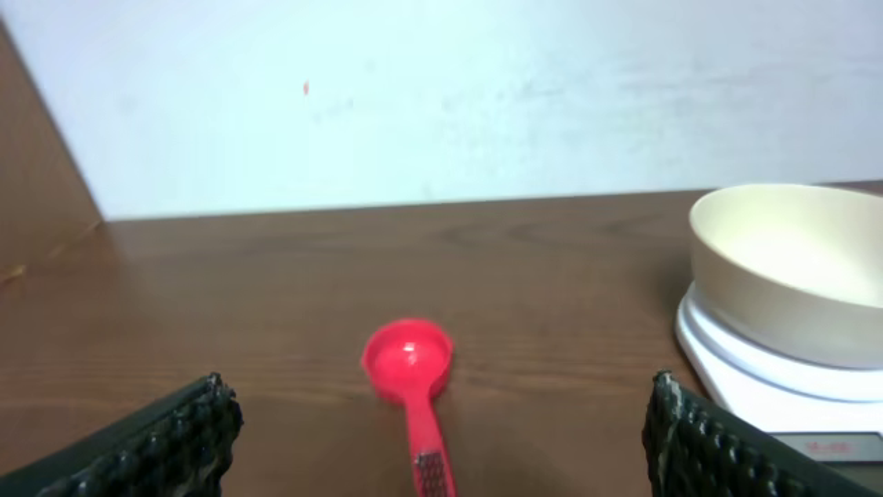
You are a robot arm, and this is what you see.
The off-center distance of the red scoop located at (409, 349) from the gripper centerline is 27 millimeters left.
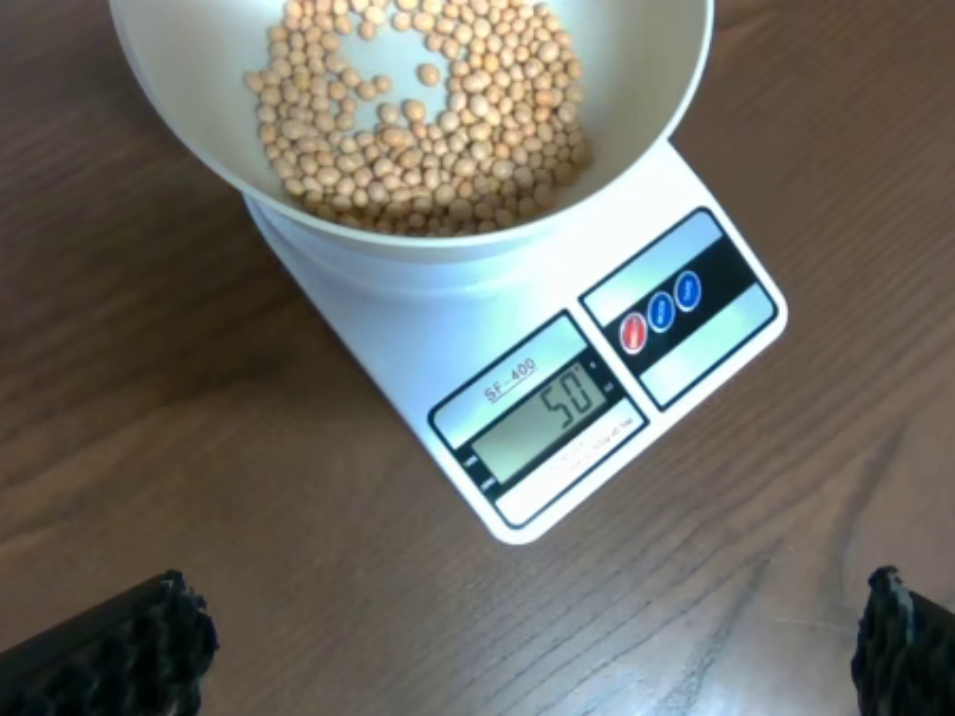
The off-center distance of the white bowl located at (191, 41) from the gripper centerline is 105 millimeters left.
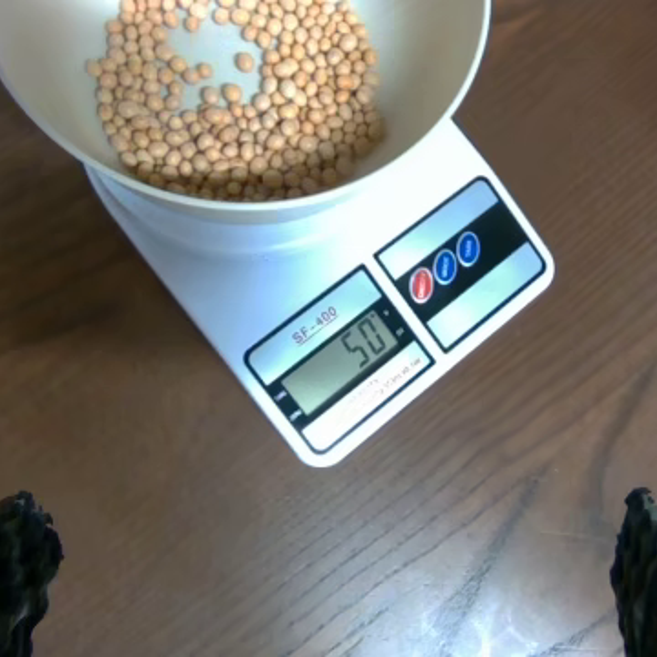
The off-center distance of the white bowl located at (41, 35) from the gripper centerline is 105 millimeters left.
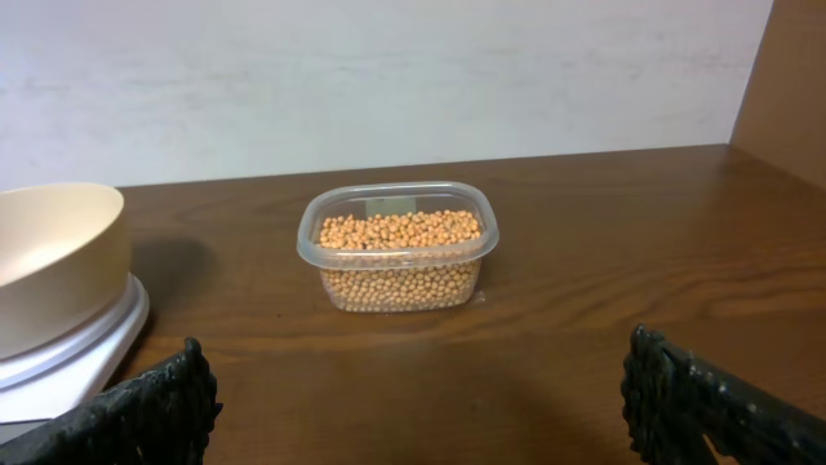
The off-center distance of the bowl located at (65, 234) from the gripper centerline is 299 millimeters left.
